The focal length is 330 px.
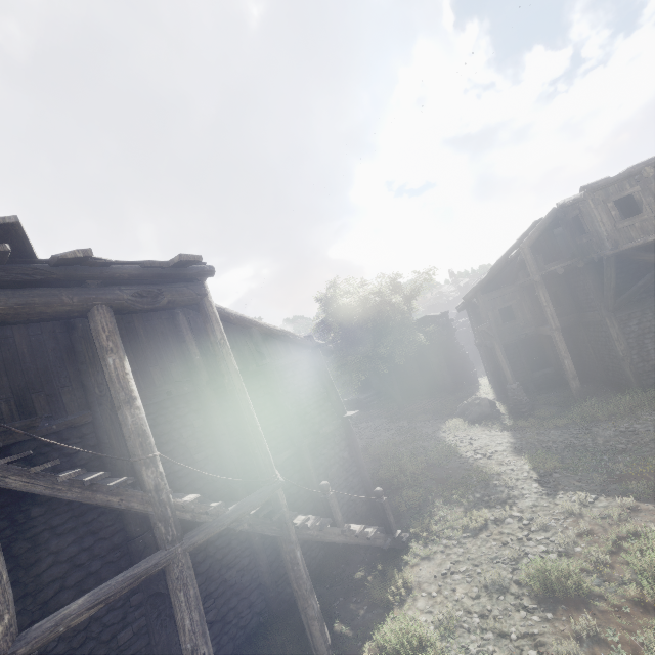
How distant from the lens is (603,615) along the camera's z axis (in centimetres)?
609

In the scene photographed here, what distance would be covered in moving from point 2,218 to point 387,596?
1092cm

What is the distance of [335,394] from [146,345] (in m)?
6.82

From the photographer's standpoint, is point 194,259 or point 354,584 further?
point 354,584

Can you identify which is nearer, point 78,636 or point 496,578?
point 78,636

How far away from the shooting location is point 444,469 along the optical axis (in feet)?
43.4

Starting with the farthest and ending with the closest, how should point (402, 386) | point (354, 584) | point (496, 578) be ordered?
point (402, 386), point (354, 584), point (496, 578)

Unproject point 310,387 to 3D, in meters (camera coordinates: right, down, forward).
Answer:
(-0.63, 2.24, 12.27)

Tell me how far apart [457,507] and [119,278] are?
1195 centimetres

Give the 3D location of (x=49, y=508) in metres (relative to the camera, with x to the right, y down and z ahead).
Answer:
(-5.60, 3.64, 6.60)

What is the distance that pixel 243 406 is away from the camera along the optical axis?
25.4 feet

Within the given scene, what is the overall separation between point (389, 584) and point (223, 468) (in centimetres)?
526

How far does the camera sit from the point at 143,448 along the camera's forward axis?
19.9ft

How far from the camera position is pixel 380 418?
24.6 metres

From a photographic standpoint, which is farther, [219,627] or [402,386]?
[402,386]

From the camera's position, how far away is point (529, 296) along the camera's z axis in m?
19.0

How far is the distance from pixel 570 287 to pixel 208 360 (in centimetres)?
1930

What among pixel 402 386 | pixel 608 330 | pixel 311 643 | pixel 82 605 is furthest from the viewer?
pixel 402 386

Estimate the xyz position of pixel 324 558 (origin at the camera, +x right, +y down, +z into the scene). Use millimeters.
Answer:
(-81, 7289, 10344)

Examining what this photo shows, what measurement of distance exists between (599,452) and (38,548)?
15907mm

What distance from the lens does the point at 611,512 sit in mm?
8539

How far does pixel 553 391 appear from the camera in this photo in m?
19.0

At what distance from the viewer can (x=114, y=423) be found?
7680mm
